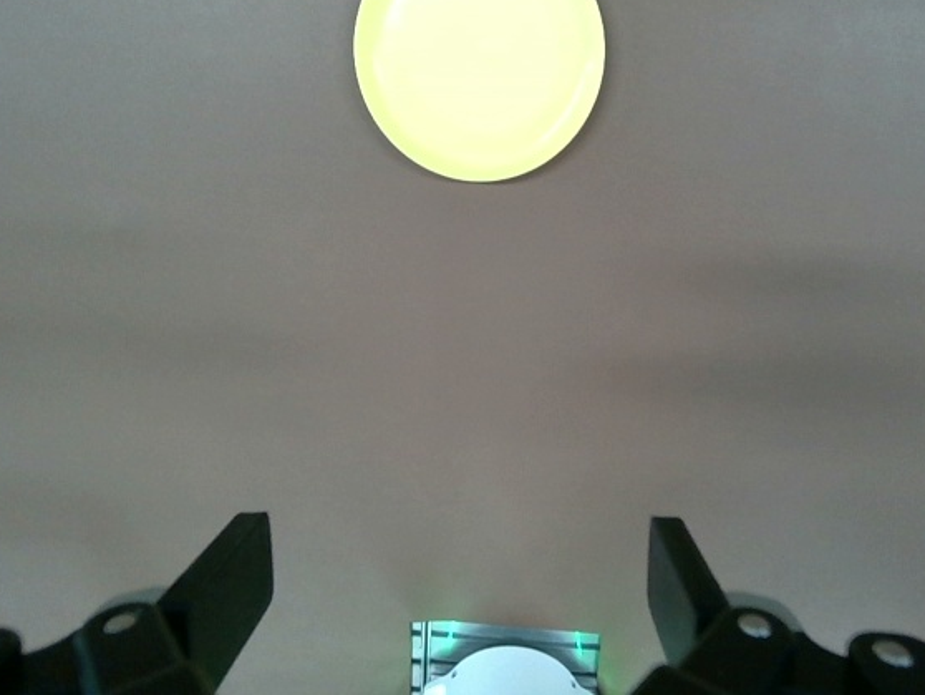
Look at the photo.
What vertical correction in the tool frame aligns the tool tip with the yellow plate at <478, 27> (cm)? Around 22.5 cm up, I think.
Advance the TCP 70 cm along its approach direction: would it remain short of the yellow plate at <478, 27>? no
